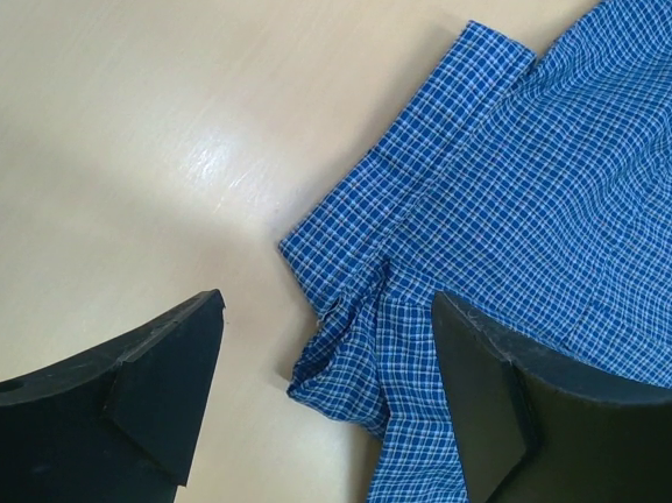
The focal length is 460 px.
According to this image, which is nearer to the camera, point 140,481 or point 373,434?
point 140,481

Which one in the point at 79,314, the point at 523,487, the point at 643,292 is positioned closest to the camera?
the point at 523,487

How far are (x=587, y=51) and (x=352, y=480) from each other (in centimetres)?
29.1

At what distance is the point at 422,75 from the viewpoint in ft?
0.856

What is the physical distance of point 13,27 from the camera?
0.704 ft

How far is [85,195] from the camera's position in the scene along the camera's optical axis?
0.224m

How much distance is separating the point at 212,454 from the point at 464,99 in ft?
0.758

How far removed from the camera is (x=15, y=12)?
0.215 metres

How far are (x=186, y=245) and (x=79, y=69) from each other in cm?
9.9

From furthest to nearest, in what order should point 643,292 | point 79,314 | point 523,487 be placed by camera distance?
1. point 643,292
2. point 79,314
3. point 523,487

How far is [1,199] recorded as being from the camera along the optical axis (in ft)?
0.707

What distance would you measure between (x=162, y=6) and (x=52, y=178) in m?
0.101

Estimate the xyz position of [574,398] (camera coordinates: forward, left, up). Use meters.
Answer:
(0.061, -0.033, -0.020)

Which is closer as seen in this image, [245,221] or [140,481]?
[140,481]

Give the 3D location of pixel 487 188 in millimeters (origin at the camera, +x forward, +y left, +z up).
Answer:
(258, -86, 36)

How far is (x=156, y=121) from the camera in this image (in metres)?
0.230

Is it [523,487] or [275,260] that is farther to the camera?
[275,260]

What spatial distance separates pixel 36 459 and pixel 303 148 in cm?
20.4

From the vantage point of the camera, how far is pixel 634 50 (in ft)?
0.933

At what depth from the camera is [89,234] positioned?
0.736ft

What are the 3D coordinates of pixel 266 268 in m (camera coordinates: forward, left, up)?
(0.244, 0.037, -0.009)

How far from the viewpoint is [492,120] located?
260 mm

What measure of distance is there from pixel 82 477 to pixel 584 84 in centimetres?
31.4
